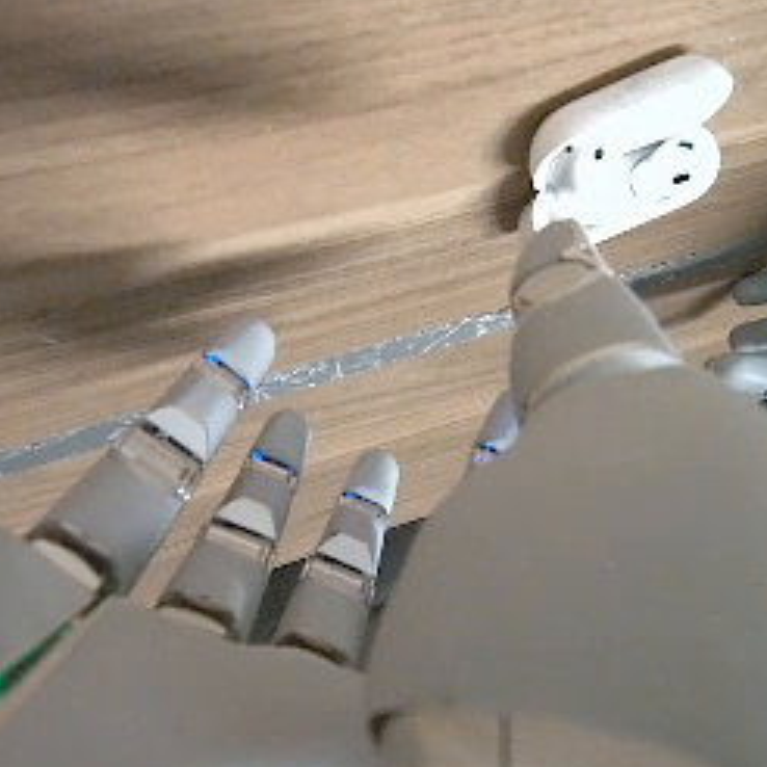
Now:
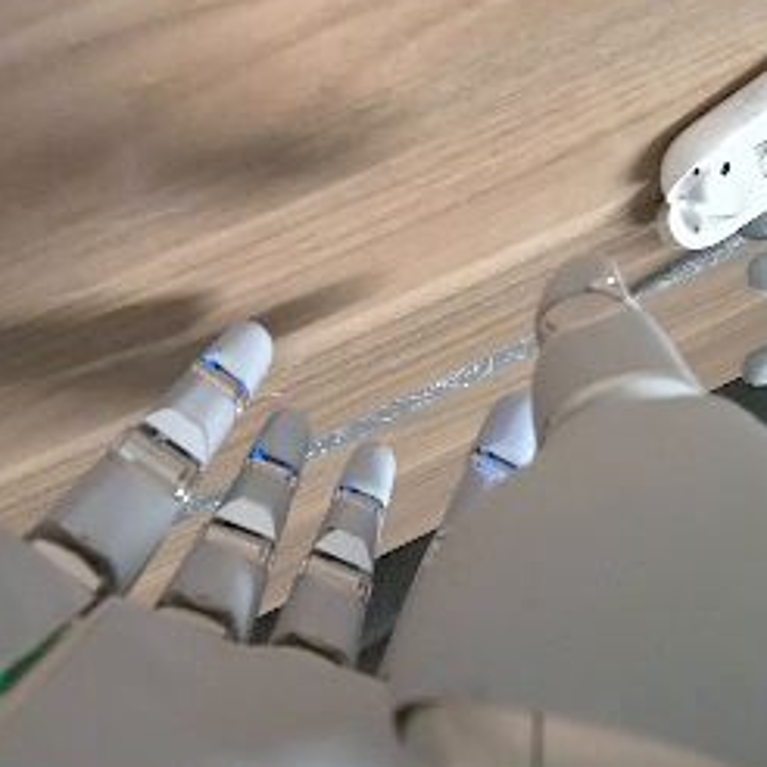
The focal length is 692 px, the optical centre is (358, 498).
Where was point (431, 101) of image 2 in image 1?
out of view
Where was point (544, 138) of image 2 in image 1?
[366, 71]
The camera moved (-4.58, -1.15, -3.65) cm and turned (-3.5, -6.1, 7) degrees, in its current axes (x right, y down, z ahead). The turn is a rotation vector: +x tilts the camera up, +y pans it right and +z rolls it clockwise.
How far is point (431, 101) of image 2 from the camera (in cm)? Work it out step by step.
Match in image 1: out of view, so can't triangulate
Depth ≈ 16.6 cm
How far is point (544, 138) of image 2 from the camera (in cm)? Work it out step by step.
Match in image 1: (366, 71)
Lens distortion: small, but non-square pixels can throw off triangulation
Depth ≈ 19.7 cm
